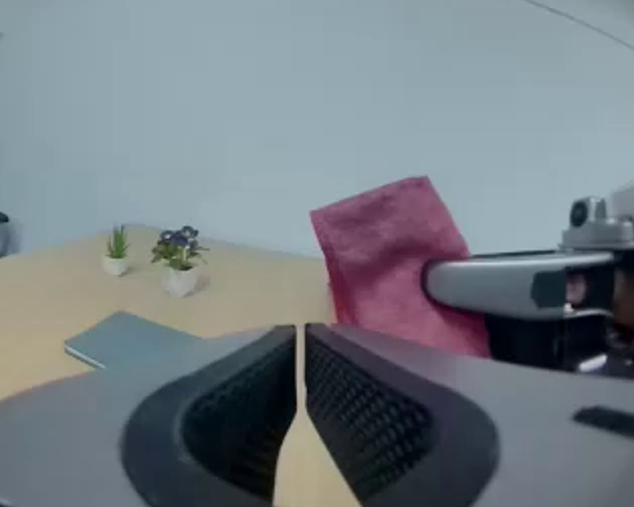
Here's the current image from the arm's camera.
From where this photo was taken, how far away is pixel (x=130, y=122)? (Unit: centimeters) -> Around 116.6 cm.
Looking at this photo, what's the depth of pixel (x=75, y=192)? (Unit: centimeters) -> Around 124.4 cm.
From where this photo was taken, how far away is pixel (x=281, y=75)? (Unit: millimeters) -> Around 1128 mm.
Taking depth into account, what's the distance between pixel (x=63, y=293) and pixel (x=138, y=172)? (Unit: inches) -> Around 34.5 in.
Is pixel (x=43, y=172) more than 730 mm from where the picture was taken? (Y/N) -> Y.
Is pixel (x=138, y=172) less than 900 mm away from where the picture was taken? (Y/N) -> N.
